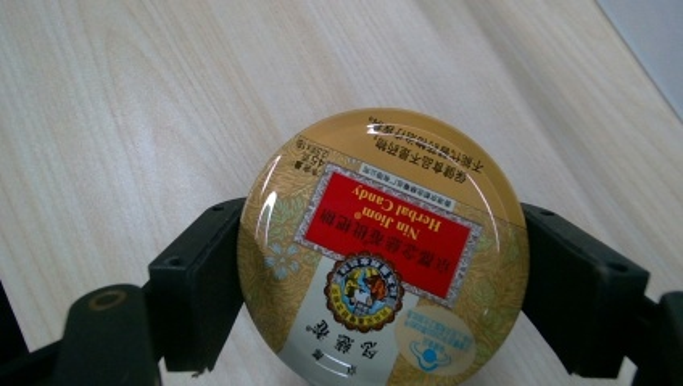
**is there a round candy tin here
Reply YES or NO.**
YES

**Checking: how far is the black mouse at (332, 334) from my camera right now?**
I can't tell, because I don't see any black mouse.

